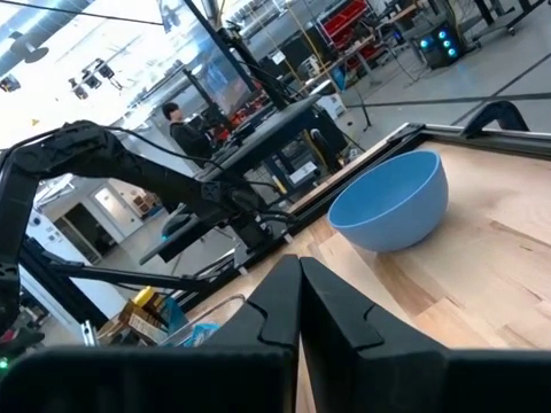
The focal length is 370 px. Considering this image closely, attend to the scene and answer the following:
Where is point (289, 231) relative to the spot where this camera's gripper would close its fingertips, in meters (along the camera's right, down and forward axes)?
(0.019, 0.027, 0.593)

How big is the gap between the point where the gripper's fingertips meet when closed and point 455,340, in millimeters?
251

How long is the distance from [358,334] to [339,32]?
5676 mm

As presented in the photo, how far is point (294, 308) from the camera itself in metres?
0.072

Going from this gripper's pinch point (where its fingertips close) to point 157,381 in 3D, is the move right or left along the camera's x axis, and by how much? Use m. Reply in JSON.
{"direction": "left", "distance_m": 0.018}

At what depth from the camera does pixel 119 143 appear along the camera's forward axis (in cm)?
54.3

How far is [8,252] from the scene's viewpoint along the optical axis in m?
0.415

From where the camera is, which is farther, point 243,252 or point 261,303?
point 243,252

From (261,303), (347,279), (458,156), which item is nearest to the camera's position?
(261,303)

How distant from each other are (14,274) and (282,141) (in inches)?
35.45

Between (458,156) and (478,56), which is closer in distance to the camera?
(458,156)

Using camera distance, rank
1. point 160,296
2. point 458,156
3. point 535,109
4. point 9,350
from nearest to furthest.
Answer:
point 9,350 < point 458,156 < point 160,296 < point 535,109

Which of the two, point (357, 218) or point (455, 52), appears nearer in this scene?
point (357, 218)

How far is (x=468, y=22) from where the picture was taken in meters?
4.536

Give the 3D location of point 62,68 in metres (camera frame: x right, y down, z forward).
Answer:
(-2.080, -1.350, 3.564)

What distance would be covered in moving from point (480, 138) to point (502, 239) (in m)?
0.221

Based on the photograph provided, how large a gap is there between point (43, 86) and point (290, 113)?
11.141ft

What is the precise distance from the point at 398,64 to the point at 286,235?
5.478 metres

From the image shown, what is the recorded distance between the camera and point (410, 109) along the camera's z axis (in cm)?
407.3

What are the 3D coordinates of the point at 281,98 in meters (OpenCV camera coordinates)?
(0.026, -0.455, 1.569)

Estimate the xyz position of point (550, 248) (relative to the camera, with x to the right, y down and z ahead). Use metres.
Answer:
(0.231, 0.035, 0.317)

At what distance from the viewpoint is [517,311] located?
0.288m

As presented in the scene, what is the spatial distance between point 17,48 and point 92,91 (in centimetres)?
69.3

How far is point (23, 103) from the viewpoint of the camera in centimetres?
353.1

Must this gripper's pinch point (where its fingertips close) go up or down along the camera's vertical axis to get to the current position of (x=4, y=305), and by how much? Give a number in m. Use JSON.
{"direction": "down", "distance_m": 0.084}

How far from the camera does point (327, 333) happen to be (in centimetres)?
7.2

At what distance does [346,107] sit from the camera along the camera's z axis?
5575 millimetres
